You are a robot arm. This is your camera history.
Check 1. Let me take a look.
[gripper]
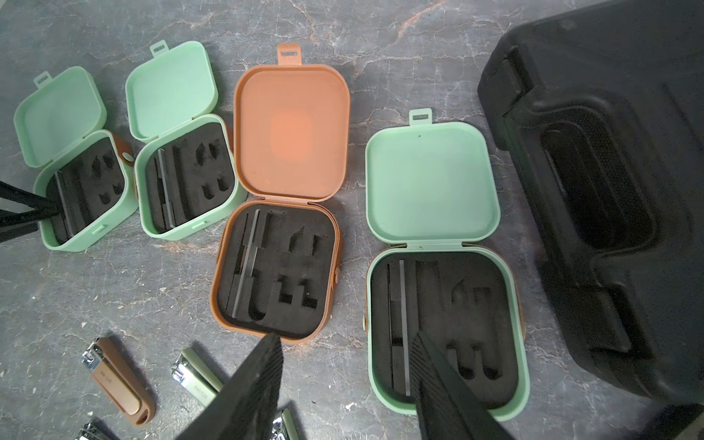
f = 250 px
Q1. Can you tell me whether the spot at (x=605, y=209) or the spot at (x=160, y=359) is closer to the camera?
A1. spot at (x=605, y=209)

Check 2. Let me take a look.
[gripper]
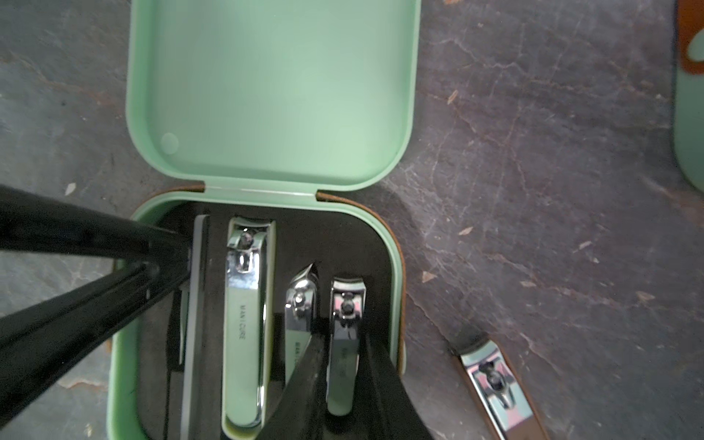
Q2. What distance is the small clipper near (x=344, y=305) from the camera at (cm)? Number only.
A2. 10

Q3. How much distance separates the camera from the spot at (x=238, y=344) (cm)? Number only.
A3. 10

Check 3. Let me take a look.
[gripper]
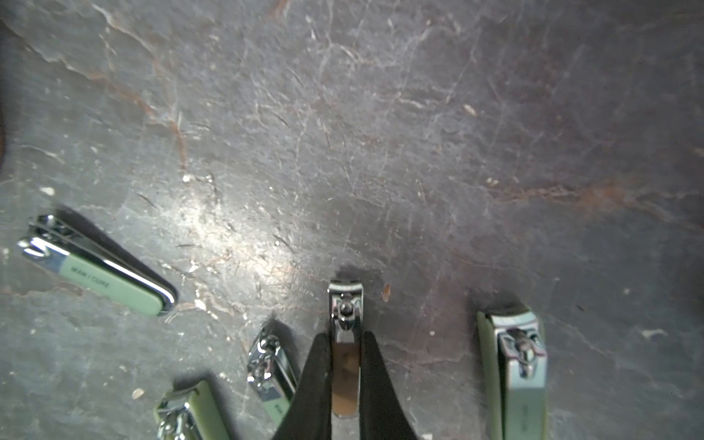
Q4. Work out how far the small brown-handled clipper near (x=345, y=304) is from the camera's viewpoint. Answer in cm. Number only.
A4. 9

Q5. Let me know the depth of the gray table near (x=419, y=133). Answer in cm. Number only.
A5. 9

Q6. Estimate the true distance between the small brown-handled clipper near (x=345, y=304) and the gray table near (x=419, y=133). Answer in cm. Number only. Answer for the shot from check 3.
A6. 6

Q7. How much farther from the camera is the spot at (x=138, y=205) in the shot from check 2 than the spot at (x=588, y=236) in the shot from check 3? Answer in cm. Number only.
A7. 2

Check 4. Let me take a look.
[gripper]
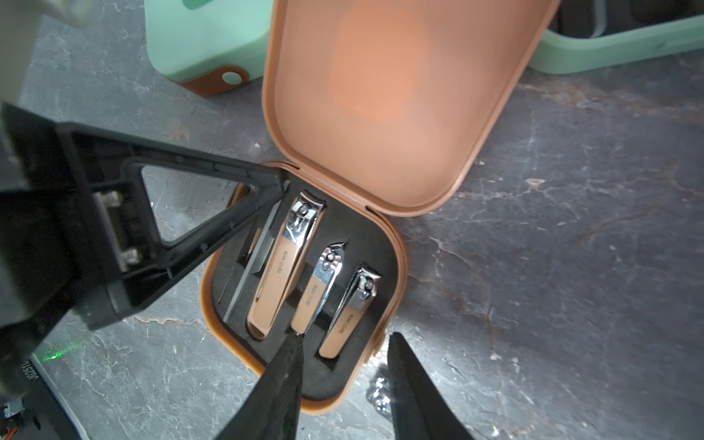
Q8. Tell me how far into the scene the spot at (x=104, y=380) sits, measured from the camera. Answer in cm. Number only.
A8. 21

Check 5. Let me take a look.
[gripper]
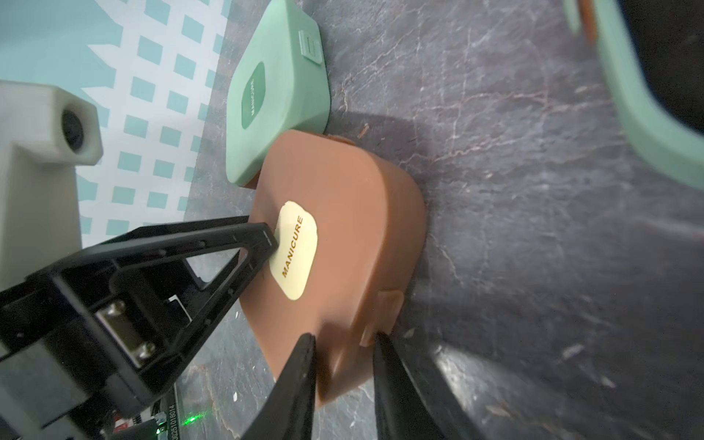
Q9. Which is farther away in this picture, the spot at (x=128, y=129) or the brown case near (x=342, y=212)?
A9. spot at (x=128, y=129)

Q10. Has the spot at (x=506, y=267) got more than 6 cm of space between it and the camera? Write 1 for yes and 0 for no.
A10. 1

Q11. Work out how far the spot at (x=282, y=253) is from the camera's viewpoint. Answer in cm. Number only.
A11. 13

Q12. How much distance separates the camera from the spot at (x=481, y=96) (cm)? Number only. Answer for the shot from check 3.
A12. 8

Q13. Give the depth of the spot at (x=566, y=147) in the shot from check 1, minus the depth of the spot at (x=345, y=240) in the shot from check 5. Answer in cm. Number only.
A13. 9

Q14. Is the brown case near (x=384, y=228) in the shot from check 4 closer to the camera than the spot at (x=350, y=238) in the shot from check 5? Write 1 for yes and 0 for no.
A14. 0

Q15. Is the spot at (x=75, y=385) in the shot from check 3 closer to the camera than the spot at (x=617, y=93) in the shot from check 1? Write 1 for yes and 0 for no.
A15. 1

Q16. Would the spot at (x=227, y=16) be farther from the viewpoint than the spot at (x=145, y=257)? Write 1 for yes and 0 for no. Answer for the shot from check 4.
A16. 1

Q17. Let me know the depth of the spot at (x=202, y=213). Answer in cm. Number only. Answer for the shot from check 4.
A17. 18

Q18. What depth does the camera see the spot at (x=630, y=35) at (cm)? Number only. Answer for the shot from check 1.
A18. 17

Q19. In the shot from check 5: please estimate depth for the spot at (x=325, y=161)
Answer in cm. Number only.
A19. 11

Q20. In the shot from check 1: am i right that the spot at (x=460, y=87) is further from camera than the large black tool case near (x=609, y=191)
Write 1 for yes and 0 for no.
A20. 1

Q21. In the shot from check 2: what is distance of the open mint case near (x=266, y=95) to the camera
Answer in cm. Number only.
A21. 11

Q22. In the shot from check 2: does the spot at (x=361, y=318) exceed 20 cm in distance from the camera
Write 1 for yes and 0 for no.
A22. 0

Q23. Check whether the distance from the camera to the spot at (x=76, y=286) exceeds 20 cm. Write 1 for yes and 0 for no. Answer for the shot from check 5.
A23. 0

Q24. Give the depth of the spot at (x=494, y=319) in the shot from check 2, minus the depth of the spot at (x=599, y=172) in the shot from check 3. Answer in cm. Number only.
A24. 2

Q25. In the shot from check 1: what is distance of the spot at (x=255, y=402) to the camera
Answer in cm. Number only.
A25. 7

